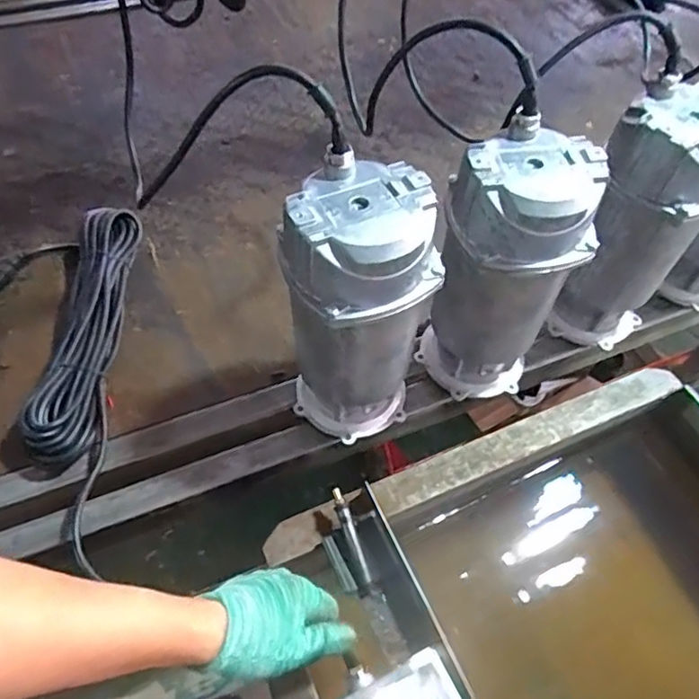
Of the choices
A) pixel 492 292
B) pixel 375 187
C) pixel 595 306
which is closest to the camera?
pixel 375 187

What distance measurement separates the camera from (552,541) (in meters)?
0.822

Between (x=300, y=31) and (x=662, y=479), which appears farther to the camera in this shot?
(x=300, y=31)

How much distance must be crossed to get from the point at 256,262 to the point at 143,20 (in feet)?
2.249

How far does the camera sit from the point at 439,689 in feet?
1.495

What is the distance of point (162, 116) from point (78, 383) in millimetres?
531

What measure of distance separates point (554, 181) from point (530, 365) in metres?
0.303

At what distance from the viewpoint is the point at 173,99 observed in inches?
39.57

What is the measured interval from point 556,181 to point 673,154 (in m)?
0.137

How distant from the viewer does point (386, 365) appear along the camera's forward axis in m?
0.568

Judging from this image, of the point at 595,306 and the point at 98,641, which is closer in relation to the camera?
the point at 98,641

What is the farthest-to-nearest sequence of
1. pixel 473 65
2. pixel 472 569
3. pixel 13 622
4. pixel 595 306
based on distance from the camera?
pixel 473 65 → pixel 472 569 → pixel 595 306 → pixel 13 622

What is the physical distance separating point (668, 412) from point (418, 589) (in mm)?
421

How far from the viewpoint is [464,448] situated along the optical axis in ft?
2.262

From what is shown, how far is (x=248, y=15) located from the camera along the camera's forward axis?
1.236m

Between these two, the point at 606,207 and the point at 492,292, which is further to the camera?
the point at 606,207

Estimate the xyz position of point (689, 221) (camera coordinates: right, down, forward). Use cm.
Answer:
(33.2, -12.5, 58.6)

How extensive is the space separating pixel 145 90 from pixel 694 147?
0.892 metres

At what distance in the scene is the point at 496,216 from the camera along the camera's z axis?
51.2 cm

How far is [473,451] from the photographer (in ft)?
2.255

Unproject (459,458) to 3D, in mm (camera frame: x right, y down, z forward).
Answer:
(125, 124, 681)

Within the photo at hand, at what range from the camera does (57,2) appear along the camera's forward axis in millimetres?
1170

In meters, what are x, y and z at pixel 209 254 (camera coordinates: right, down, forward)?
(-0.200, -0.136, 0.860)
